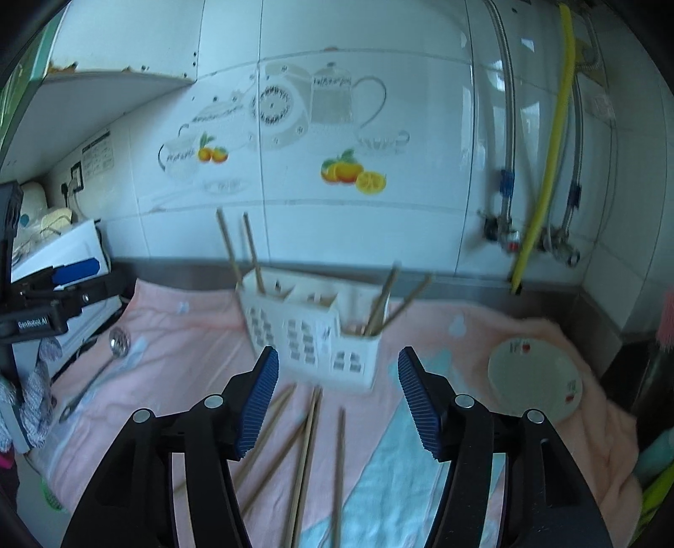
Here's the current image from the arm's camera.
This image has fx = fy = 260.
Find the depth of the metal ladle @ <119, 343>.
370 mm
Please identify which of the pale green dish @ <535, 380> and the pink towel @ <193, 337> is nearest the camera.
The pale green dish
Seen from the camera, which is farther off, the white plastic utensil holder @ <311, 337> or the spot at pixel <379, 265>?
The spot at pixel <379, 265>
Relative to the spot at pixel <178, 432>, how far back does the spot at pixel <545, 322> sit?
311 mm
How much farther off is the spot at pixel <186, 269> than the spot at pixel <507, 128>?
219 mm
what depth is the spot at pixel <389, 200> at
377 mm
